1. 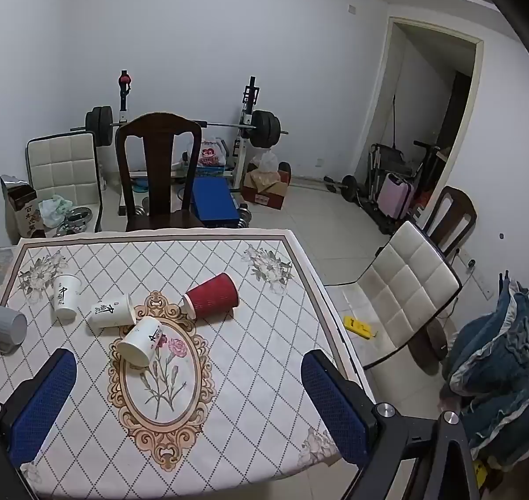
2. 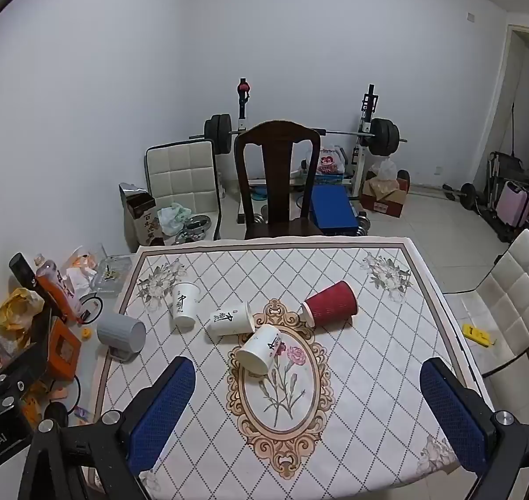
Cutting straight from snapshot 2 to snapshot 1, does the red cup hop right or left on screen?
Left
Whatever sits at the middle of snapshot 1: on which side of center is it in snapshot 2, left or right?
Right
